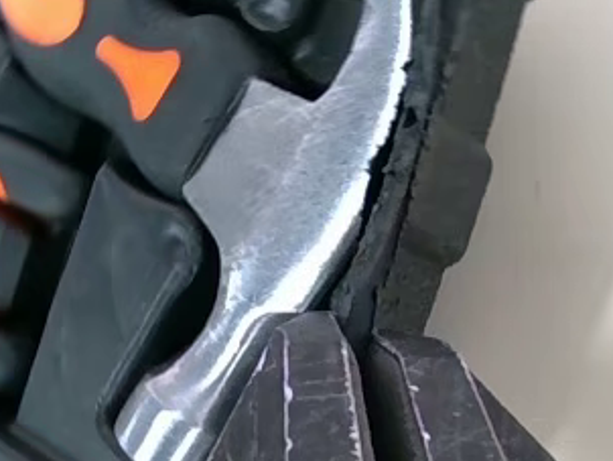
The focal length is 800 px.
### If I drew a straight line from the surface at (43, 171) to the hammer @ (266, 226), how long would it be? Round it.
3 inches

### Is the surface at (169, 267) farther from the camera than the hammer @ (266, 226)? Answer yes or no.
yes

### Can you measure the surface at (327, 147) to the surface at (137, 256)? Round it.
2 inches

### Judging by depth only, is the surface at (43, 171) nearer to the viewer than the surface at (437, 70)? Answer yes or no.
no

